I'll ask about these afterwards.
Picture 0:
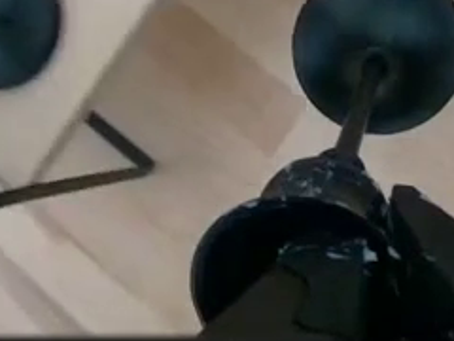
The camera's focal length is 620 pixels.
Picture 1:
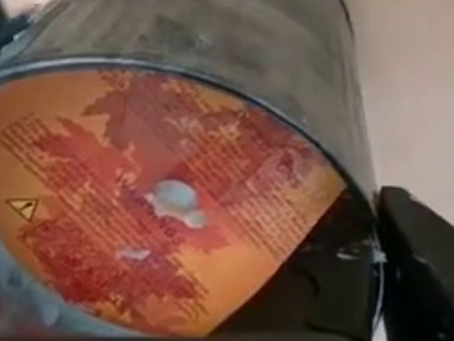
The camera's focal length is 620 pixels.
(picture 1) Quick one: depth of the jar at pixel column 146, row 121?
~11.7 centimeters.
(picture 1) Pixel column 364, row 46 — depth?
~18.2 centimeters.
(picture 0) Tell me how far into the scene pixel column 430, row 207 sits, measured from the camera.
~9.2 centimeters.
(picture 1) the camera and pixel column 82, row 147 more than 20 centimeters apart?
No.
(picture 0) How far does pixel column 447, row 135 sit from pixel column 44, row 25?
~25.5 centimeters.
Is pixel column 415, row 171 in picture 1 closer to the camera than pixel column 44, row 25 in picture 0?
Yes.
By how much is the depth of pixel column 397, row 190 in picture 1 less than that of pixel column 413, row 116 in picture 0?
6.4 centimeters.
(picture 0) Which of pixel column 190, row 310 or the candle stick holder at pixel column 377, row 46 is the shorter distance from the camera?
The candle stick holder at pixel column 377, row 46.
